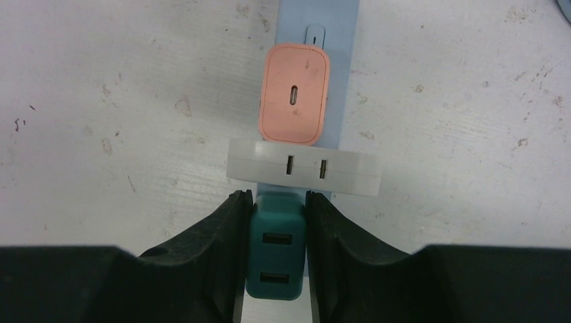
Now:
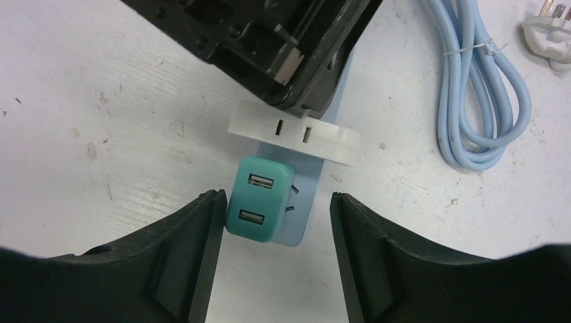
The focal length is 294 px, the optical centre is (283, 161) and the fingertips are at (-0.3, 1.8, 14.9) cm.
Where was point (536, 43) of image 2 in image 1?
out of view
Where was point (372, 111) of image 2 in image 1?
[401, 47]
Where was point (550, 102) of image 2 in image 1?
out of view
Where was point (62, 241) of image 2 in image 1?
[100, 236]
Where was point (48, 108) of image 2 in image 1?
[59, 110]
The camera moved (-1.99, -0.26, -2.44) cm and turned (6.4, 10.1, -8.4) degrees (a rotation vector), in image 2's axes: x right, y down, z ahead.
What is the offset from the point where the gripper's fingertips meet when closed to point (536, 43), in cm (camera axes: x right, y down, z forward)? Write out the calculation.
In image 1: out of view, so can't triangulate
Estimated depth ~ 23.7 cm
Right of the camera ~ 20.8 cm
Down from the camera ~ -9.7 cm
From the fingertips = (right, down, depth) - fingertips = (20.8, -9.7, 23.7) - (-0.3, 1.8, 14.9) = (21.1, -11.5, 8.8) cm
Is that point where the fingertips would close? no
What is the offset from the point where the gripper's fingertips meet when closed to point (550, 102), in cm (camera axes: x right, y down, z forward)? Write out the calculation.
In image 1: out of view, so can't triangulate
Estimated depth ~ 25.4 cm
Right of the camera ~ 23.5 cm
Down from the camera ~ -5.1 cm
From the fingertips = (right, down, depth) - fingertips = (23.5, -5.1, 25.4) - (-0.3, 1.8, 14.9) = (23.8, -6.9, 10.5) cm
Is that point where the fingertips would close? no
